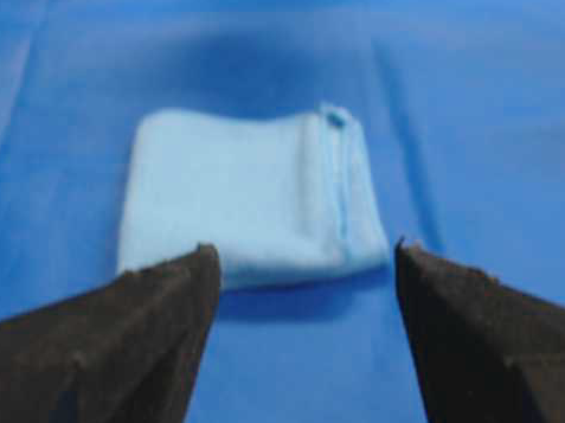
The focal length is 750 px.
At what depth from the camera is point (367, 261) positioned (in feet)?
1.365

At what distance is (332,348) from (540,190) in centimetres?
17.5

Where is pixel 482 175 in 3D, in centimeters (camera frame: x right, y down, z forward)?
(12.7, -2.3, 47.7)

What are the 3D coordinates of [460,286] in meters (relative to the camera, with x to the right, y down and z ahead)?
(0.030, 0.013, 0.126)

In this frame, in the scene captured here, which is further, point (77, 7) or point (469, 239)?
point (77, 7)

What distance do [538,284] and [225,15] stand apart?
35.6 cm

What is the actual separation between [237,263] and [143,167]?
0.110 meters

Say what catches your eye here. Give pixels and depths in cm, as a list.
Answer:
- towel (245,198): 46.1 cm

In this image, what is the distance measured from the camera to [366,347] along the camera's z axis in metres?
0.390

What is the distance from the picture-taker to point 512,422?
0.091 m

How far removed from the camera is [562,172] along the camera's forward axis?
47.5 centimetres

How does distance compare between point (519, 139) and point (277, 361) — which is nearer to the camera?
point (277, 361)

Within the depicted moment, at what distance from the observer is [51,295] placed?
42.6cm

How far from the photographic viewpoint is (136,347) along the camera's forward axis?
11.0 centimetres

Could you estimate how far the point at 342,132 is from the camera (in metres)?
0.495

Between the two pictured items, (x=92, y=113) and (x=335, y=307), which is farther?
(x=92, y=113)

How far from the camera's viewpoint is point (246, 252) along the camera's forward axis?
426 mm

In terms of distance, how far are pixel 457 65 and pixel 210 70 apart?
0.187 metres
